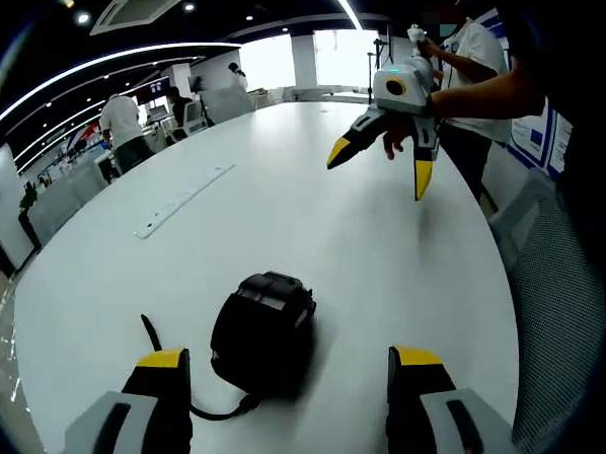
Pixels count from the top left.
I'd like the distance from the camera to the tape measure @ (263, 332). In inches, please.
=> roughly 4.1 in
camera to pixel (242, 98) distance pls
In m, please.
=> roughly 1.492 m
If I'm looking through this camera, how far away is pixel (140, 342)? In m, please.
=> roughly 0.163 m
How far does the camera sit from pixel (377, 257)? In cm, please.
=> roughly 24.7 cm
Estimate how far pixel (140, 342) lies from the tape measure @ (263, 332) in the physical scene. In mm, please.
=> roughly 186 mm
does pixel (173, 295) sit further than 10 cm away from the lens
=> yes
